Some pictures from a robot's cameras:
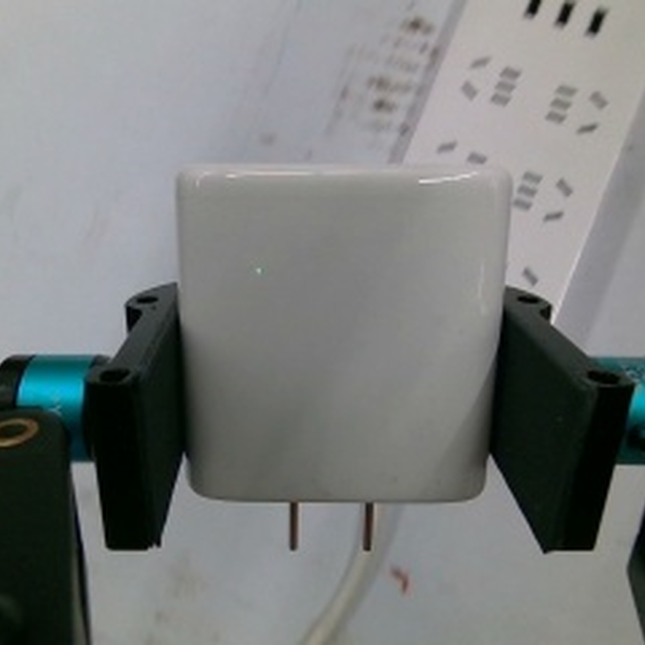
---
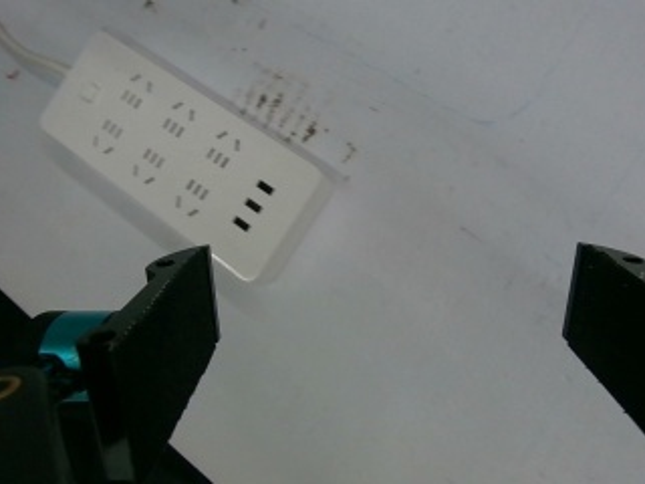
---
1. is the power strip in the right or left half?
Left
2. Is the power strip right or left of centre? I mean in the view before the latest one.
Right
